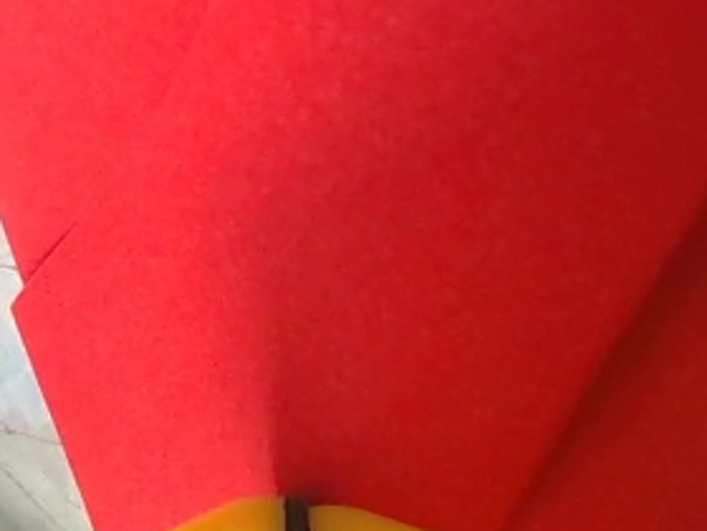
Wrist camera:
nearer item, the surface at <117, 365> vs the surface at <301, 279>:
the surface at <301, 279>
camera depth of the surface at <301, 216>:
7.0 centimetres
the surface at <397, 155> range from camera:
6.2 centimetres
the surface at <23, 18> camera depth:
8.1 centimetres
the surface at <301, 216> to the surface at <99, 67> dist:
2.2 centimetres
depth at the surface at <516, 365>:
6.6 centimetres
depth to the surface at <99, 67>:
7.7 centimetres
